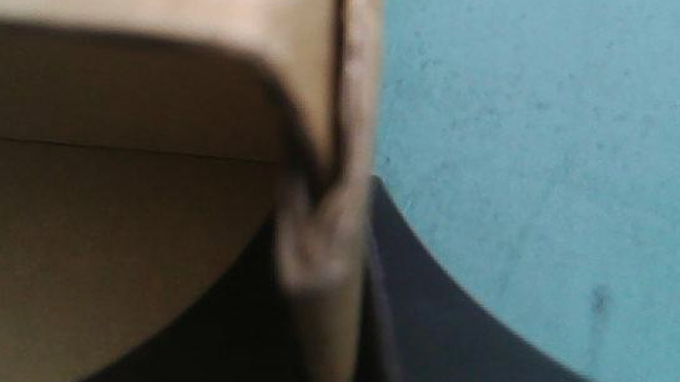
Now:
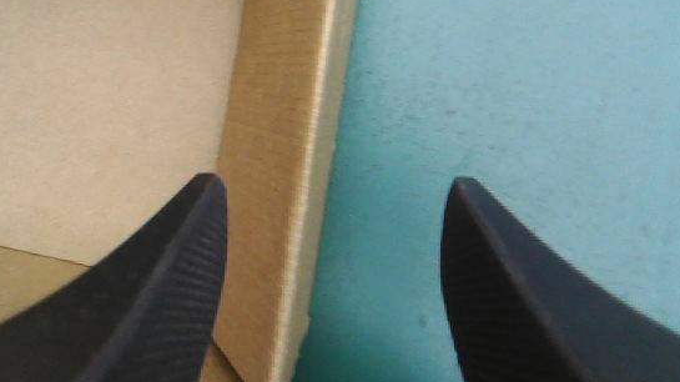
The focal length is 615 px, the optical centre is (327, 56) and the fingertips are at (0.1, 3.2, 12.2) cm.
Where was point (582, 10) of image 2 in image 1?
out of view
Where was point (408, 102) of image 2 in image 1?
[487, 95]
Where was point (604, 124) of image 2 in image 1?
out of view
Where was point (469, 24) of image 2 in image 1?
[558, 15]
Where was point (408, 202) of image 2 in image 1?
[491, 211]
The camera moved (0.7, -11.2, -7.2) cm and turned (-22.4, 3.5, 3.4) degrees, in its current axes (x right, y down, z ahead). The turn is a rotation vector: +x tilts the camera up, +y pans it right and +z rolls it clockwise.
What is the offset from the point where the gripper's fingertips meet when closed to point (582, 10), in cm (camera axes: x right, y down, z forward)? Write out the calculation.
Match in image 1: out of view, so can't triangulate
Depth: about 32.2 cm
Right of the camera: about 13.2 cm
Down from the camera: about -2.4 cm
Offset = (right, down, depth) - fingertips = (13.2, -2.4, 32.2) - (0.1, 3.2, 12.2) = (13.1, -5.6, 20.0) cm
Between the fingers? no
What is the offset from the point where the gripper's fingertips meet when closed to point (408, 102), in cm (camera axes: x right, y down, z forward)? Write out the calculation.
Match in image 1: (487, 95)
Lens distortion: small
Without the rotation = (487, 95) rotated by (22.4, -3.5, -3.4) degrees = (450, -161)
Parallax in y = -161 - 102 = -263 px
Pixels from centre = -161 - 56 = -217 px
Depth = (focal length * move down - pixels from centre * move ahead) / parallax = (615 * (-11.2) - (-217) * (-7.2)) / (-263) = (-6888 - 1562.4) / (-263) = -8450.4 / (-263) = 32.1 cm
Right of the camera = (x - centre x) * depth / focal length = (408 - 327) * 32.1 / 615 = 4.2 cm
Down from the camera = (y - centre y) * depth / focal length = (102 - 56) * 32.1 / 615 = 2.4 cm
Offset = (right, down, depth) - fingertips = (4.2, 2.4, 32.1) - (0.1, 3.2, 12.2) = (4.1, -0.8, 19.9) cm
Between the fingers? no
